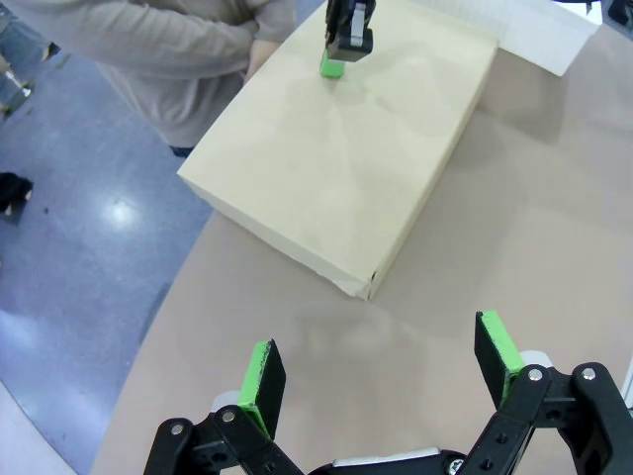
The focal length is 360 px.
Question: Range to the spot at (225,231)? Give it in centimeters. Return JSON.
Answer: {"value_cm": 44.3}

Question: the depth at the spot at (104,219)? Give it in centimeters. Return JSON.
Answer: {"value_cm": 153.0}

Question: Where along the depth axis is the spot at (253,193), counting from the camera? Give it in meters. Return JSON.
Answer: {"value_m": 0.315}

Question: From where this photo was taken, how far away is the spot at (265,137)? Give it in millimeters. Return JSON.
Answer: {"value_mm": 330}

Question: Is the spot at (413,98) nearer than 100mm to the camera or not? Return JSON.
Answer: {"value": false}

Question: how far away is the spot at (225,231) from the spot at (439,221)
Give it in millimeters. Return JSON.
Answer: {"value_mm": 265}

